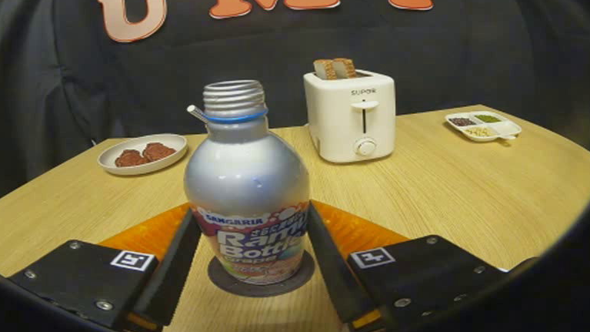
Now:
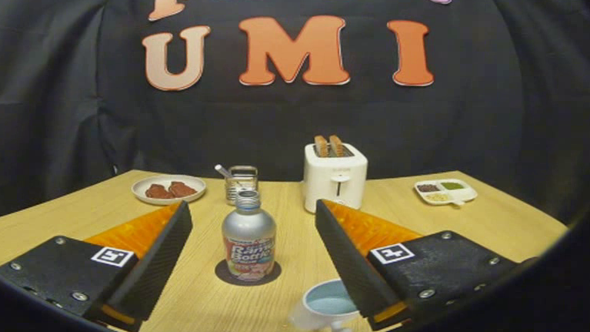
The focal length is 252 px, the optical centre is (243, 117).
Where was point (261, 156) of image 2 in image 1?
hidden
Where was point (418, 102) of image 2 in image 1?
[422, 26]
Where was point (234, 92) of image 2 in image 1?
[206, 29]
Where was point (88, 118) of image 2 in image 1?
[53, 91]
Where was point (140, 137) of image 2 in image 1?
[111, 102]
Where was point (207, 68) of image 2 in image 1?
[171, 8]
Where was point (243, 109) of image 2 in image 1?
[220, 49]
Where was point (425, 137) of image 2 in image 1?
[433, 65]
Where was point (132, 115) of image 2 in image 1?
[99, 80]
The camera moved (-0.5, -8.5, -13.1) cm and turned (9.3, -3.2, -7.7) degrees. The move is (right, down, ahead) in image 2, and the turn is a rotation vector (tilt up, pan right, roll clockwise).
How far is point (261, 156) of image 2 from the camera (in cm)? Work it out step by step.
Match in image 1: hidden, so can't triangulate
Depth ~ 88.5 cm
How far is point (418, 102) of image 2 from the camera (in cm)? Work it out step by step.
Match in image 1: (422, 26)
Lens distortion: too large to triangulate
Depth ~ 69.9 cm
